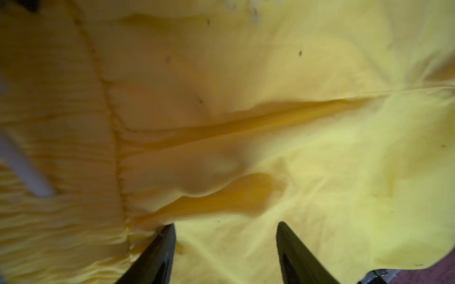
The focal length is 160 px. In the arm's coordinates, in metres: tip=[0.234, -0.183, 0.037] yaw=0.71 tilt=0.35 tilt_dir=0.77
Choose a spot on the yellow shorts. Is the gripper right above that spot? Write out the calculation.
Yellow shorts: at (246, 73)
Going straight down, the gripper lands at: (219, 219)
Offset right in the image ≈ 0.020 m
Offset up in the image ≈ 0.080 m
Image right, in the arm's axes = (cos(yaw), sin(yaw)) = (cos(0.71), sin(0.71)) = (0.758, 0.652)
Image up, in the arm's axes = (-sin(yaw), cos(yaw)) = (-0.652, 0.758)
Move = offset right * image right + offset up * image up = 0.020 * (0.758, 0.652) + 0.080 * (-0.652, 0.758) = (-0.037, 0.074) m
Goal = tip + move = (0.234, -0.183) + (-0.037, 0.074) = (0.197, -0.109) m
Distance to move = sqrt((-0.037)^2 + 0.074^2) = 0.083 m
Lined up (within 0.02 m)? 0.083 >= 0.02, so no
